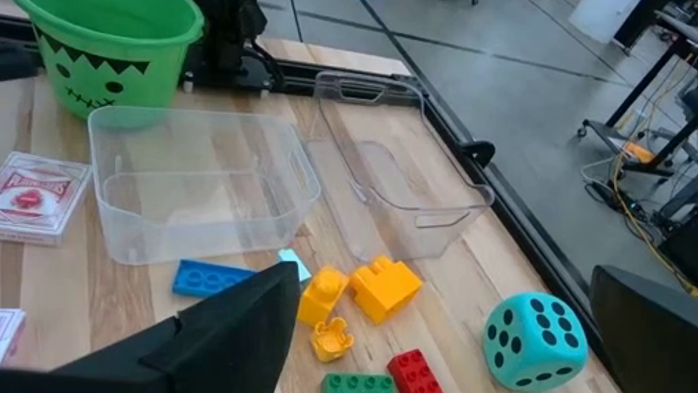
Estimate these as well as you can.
1. If the cyan die located at <535, 345> and the blue brick located at <202, 278> were accidentally swapped, on which side of the blue brick located at <202, 278> would the cyan die located at <535, 345> then be, left or right?
Left
2. Suppose a check flags an error unless the cyan die located at <535, 345> sits left of the gripper from the camera's view. Would the check pass?
No
3. In top-left-origin pixel coordinates, is the y of the cyan die located at <535, 345> minus the y of the blue brick located at <202, 278> positive or negative?
Positive
